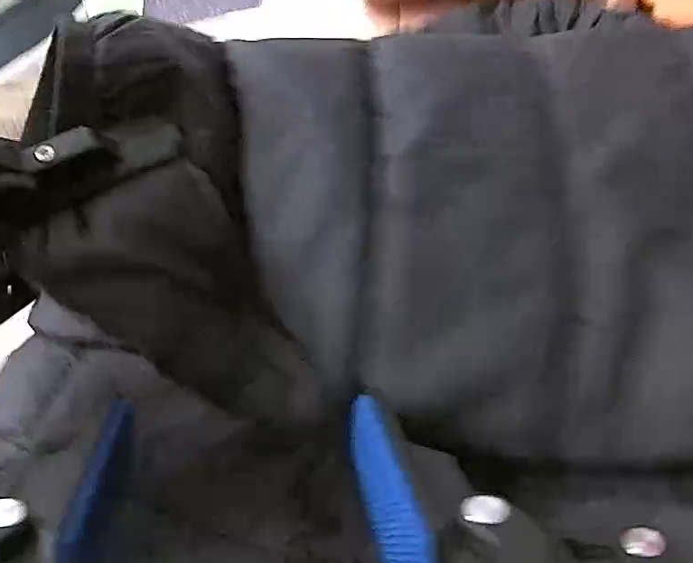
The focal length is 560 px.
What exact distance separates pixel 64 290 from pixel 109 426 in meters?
0.049

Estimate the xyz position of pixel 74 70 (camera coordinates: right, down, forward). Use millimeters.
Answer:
(-65, -53, 118)

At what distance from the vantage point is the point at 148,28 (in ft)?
0.426

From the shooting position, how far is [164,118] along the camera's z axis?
0.138 metres

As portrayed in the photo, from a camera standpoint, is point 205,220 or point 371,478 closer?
point 371,478

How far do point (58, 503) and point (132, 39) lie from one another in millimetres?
112

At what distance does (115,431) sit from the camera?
0.094 meters

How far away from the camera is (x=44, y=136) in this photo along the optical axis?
0.125 metres

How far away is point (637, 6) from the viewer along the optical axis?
0.288 metres

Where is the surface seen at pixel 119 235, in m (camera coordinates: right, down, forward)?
(-0.055, -0.011, 0.128)

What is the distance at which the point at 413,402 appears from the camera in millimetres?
143

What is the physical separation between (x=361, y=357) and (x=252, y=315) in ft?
0.104

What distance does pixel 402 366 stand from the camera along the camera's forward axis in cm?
14.4

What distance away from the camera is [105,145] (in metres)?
0.126

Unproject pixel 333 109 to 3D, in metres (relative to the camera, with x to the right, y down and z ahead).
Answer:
(-0.003, -0.047, 0.149)

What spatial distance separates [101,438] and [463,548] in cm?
6.5

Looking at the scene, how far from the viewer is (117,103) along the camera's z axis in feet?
0.427

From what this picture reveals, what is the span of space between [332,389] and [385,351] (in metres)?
0.018

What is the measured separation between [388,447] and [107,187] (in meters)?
0.091
